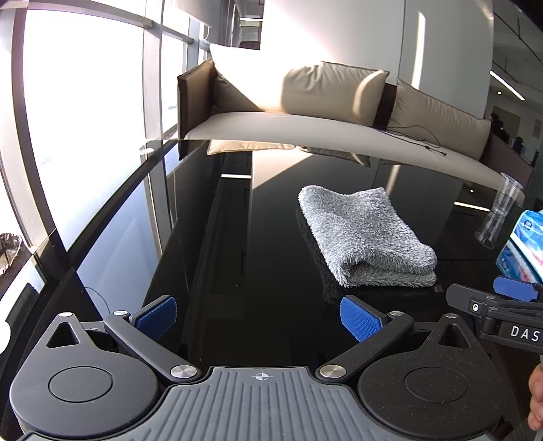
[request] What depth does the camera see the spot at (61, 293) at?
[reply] 179 mm
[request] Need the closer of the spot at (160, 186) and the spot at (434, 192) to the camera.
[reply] The spot at (160, 186)
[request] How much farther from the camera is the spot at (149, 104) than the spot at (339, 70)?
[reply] 696 mm
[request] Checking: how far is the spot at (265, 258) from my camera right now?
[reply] 239 mm
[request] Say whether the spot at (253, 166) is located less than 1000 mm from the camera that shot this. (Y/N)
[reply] Y
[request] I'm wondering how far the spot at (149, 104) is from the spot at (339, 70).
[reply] 1519 mm
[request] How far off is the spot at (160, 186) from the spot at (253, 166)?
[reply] 161 mm
